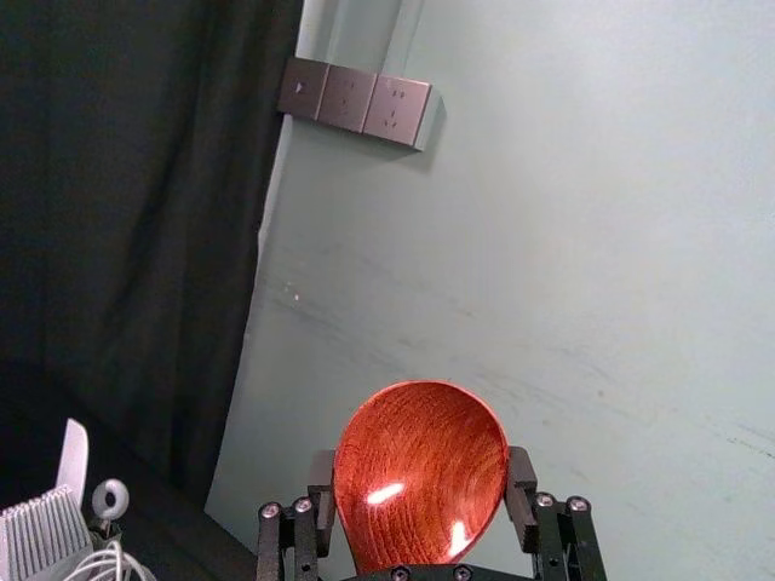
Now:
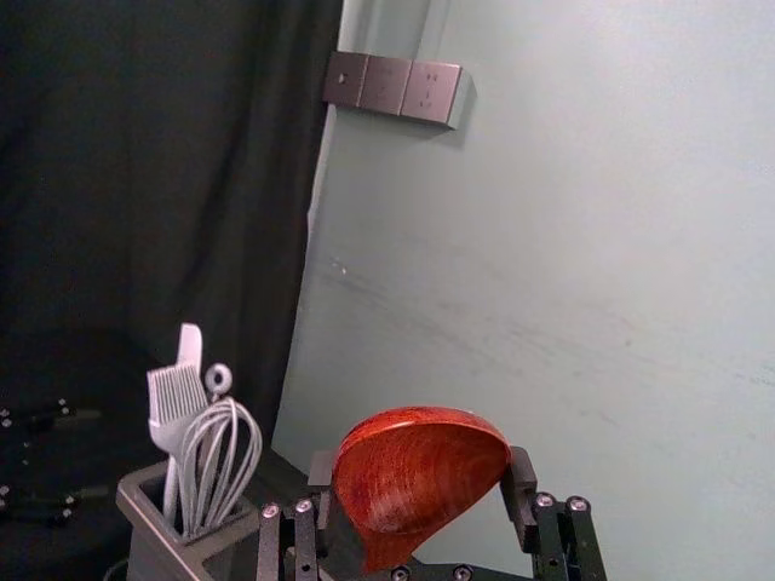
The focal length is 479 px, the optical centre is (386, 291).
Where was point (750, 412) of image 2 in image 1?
[725, 473]
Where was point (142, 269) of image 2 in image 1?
[62, 292]
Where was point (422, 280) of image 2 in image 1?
[381, 312]
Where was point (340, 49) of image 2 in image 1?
[299, 54]
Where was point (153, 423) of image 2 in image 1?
out of view
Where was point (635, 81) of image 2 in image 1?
[616, 114]
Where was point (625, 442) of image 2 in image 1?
[594, 498]
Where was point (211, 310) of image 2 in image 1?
[145, 337]
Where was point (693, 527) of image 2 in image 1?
out of view
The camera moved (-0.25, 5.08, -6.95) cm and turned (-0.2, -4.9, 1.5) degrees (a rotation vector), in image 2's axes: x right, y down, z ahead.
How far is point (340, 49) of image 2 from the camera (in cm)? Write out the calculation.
Match in image 1: (299, 54)
Lens distortion: small
Corrected for the turn = (299, 54) rotated by (0.2, 4.9, -1.5) degrees = (335, 57)
Parallax in y = 57 - 49 = 8 px, too small to triangulate
Depth by eye ≈ 85.6 cm
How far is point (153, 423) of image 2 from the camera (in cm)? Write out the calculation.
Match in image 1: out of view, so can't triangulate
Depth by eye ≈ 28.7 cm
